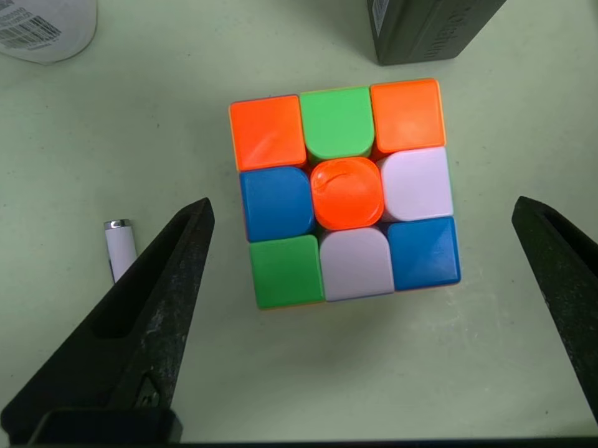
Estimate the camera's range to the dark box near (428, 28). (in cm)
12.4 cm.
depth of the multicoloured puzzle cube near (347, 190)
(in cm)
About 10.0 cm from the camera.
Which is closer to the camera if you compare the white bottle near (23, 28) and the point at (317, 275)?
The point at (317, 275) is nearer the lens.
Report the point-to-point distance between the point at (550, 76) and the dark box near (428, 28). (in cm)
Just about 6.7 cm.
